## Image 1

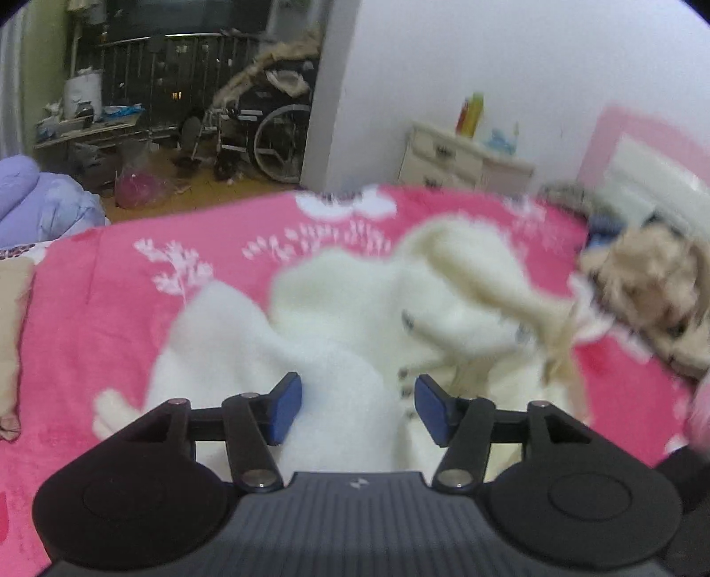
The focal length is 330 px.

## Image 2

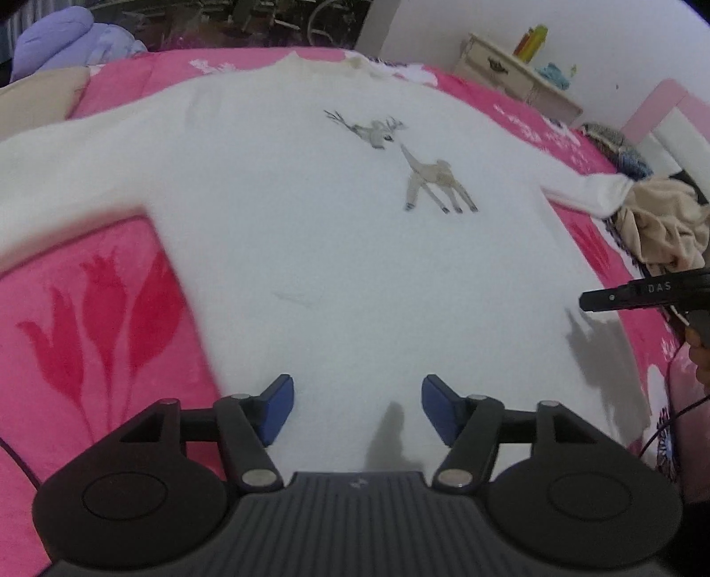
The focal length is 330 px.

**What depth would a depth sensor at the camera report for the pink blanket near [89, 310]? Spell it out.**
sixteen centimetres

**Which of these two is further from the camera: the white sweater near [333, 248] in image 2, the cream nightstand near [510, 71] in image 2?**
the cream nightstand

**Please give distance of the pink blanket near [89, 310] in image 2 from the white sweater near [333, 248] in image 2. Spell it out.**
seventeen centimetres

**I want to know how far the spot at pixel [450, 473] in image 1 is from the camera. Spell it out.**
six centimetres

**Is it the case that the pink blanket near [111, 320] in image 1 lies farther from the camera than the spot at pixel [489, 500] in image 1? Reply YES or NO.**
YES

